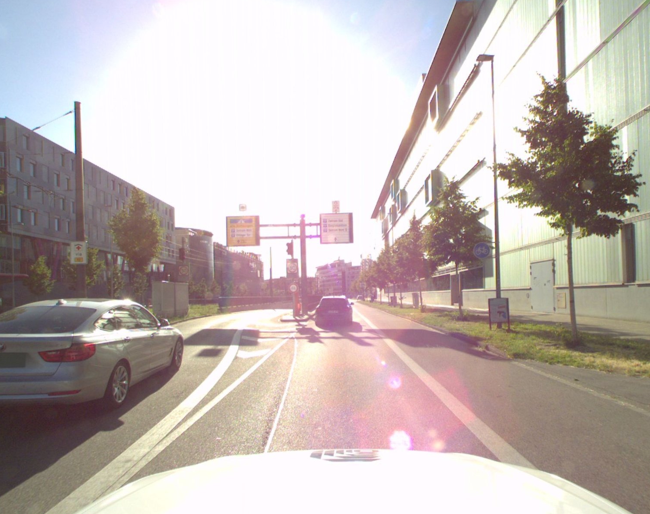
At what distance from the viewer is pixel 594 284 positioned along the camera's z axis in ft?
57.2

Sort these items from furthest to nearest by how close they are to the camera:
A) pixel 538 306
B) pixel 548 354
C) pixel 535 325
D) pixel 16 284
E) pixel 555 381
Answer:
pixel 16 284, pixel 538 306, pixel 535 325, pixel 548 354, pixel 555 381

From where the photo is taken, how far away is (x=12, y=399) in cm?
402

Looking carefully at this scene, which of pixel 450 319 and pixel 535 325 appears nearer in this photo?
pixel 535 325

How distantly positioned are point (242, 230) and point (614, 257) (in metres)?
23.9

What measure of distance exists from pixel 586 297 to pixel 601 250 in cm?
221

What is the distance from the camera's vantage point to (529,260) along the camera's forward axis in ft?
77.2

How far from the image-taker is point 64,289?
72783 mm

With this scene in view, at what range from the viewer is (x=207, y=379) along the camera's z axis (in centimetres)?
757

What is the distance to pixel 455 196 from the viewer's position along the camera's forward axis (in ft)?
65.4

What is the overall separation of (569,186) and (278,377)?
8.98 m

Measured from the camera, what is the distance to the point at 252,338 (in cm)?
1436

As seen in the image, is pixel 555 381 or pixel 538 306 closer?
pixel 555 381

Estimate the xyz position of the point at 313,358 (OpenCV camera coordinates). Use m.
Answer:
(-0.27, 2.42, 10.00)

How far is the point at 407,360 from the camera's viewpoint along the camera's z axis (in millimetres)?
9414

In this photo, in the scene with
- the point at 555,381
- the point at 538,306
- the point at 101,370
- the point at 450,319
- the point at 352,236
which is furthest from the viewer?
the point at 352,236

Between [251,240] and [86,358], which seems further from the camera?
[251,240]

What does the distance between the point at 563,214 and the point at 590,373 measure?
4101 mm

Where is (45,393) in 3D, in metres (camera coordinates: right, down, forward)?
(-2.83, 1.37, 4.25)

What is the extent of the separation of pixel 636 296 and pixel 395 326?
9.29m

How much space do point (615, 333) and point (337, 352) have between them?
8.36m

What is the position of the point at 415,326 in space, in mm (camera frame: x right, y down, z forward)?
(4163, 3177, 19090)

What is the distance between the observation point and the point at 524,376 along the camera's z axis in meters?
7.45
